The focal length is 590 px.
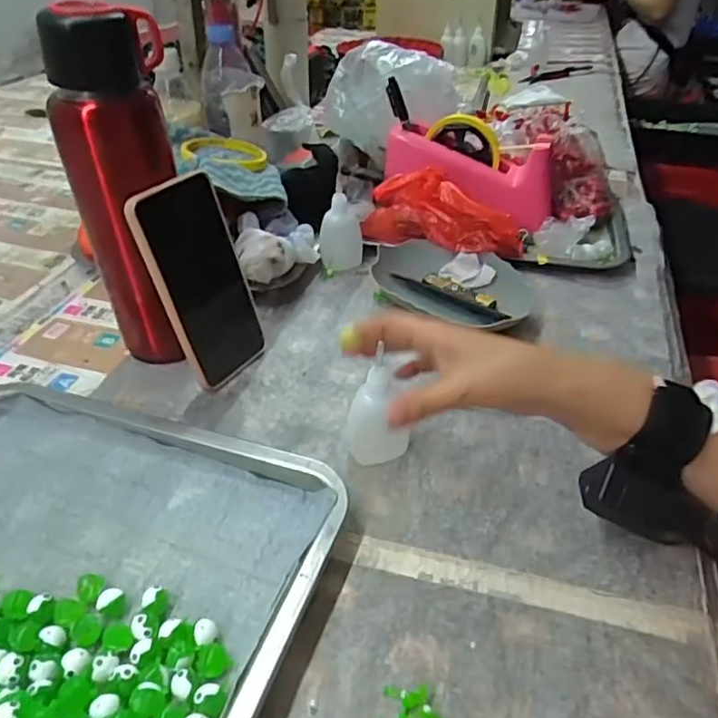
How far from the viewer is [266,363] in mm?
519

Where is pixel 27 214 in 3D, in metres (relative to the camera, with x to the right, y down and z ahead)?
(-0.417, -0.182, 0.747)

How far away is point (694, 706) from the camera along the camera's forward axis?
11.66 inches

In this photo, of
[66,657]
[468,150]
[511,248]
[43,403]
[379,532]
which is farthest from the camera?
[468,150]

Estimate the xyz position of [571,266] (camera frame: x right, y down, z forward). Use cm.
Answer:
(21.7, -9.5, 59.5)

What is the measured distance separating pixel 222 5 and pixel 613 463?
0.683 metres

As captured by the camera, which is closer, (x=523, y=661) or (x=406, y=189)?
(x=523, y=661)

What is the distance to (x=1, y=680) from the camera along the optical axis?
30.2 centimetres

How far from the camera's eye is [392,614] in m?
0.339

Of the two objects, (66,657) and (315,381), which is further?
(315,381)

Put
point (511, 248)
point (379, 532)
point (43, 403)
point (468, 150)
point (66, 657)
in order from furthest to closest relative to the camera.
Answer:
point (468, 150) > point (511, 248) > point (43, 403) > point (379, 532) > point (66, 657)

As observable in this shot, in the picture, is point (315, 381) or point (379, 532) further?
point (315, 381)

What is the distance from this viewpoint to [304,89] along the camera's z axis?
1074 millimetres

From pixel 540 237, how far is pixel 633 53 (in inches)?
57.06

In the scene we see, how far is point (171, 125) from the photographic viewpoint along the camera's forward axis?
2.261 ft

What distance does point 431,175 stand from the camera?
59.7cm

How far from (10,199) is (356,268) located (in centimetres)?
48.4

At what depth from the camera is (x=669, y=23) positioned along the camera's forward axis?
60.99 inches

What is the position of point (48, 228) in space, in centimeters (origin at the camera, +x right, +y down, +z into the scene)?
(-37.7, -15.8, 72.2)

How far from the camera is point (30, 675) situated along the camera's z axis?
306mm

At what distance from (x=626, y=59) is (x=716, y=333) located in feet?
3.417

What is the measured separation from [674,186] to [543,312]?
116.7cm

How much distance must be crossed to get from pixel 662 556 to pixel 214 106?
0.656 meters
